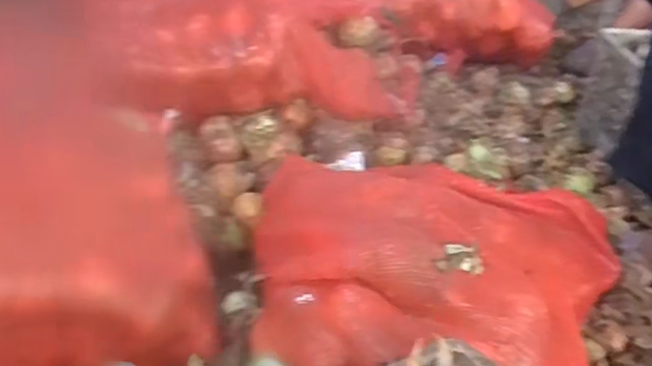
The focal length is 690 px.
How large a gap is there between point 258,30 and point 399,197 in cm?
58.9

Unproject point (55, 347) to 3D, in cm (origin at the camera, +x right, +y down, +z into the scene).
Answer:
(-29.3, 17.8, 71.9)

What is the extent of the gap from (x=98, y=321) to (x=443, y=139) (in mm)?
869

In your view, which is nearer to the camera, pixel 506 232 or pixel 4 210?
pixel 4 210

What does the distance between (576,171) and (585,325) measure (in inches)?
17.64

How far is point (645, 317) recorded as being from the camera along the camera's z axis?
44.25 inches

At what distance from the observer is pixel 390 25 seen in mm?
1678

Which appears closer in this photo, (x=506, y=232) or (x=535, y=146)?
(x=506, y=232)

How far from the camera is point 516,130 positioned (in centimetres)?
149.6

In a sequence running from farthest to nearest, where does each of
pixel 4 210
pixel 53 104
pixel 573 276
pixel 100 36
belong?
pixel 100 36
pixel 573 276
pixel 53 104
pixel 4 210

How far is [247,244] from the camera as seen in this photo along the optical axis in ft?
3.593

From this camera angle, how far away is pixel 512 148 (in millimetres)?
1411

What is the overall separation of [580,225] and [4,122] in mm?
785

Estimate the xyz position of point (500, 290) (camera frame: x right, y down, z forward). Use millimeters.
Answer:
(207, 129, 830)

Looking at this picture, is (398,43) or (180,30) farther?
(398,43)

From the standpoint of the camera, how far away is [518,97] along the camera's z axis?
1.785m

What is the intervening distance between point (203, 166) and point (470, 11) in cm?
91.1

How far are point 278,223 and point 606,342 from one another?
546 mm

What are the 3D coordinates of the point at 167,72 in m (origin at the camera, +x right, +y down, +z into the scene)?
(-0.305, -0.213, 1.314)

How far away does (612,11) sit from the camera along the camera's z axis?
2.183 meters

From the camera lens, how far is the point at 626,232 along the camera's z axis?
1.306 metres

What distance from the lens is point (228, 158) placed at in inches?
52.59

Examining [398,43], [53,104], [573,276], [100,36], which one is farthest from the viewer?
[398,43]
